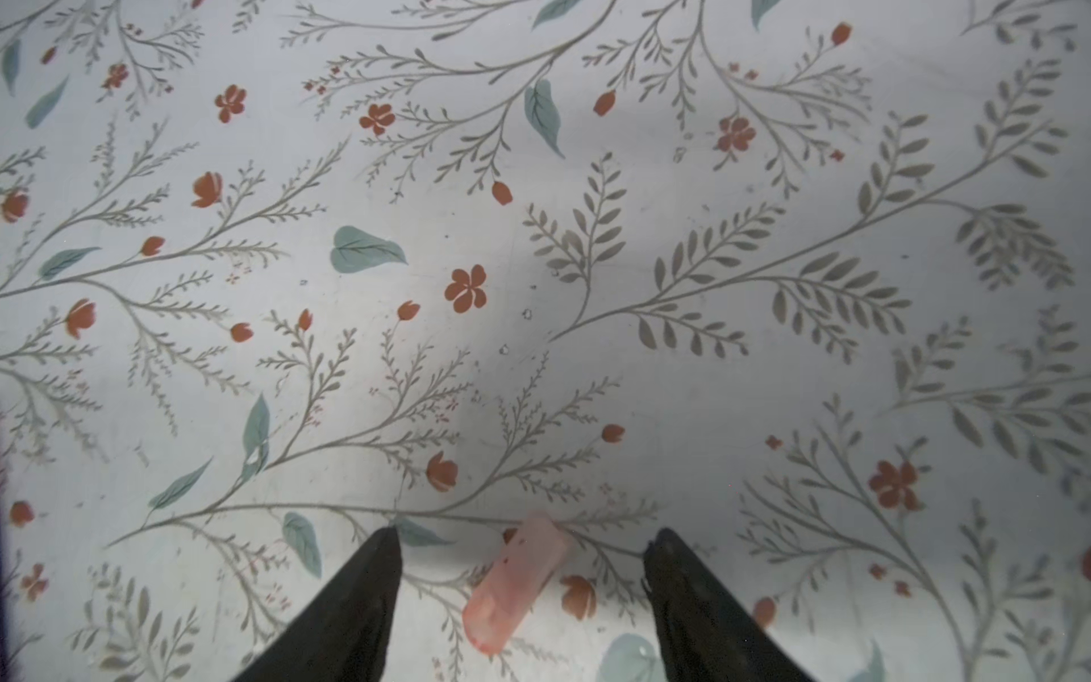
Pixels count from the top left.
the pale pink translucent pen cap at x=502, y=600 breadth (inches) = 0.6
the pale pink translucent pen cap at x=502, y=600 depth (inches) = 4.7
